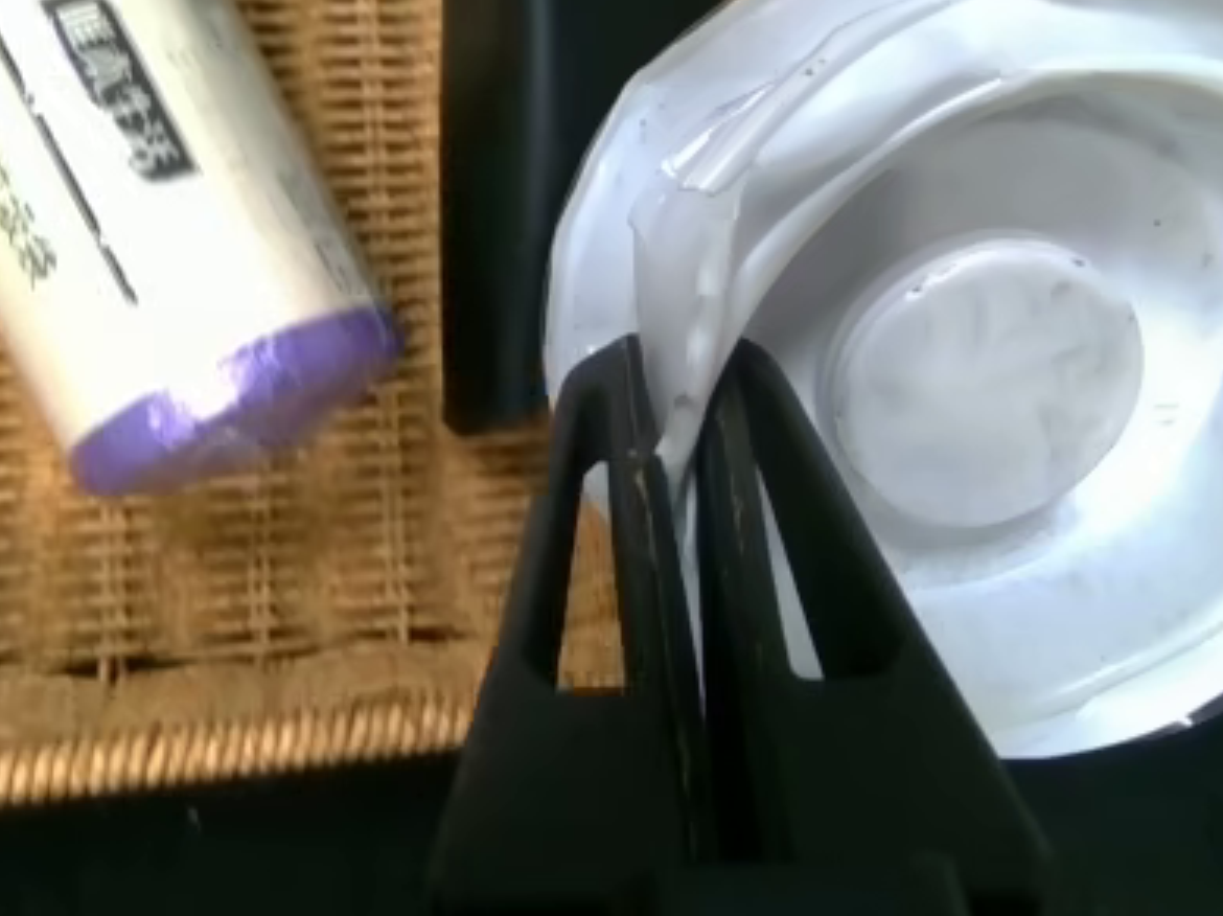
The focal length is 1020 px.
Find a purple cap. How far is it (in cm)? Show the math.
Position in the image: (236, 403)
Edge pixels: (81, 488), (395, 331)
Size in pixels = √((395 - 81)² + (488 - 331)²) = 351 px
Physical size ≈ 6.0 cm
Distance = focal length × physical size / size in pixels = 1020 × 6.0 / 351 = 17.4 cm
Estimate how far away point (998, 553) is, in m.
0.135
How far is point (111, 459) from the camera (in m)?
0.168
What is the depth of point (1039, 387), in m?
0.124
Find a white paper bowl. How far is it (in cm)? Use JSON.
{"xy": [1070, 315], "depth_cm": 12.1}
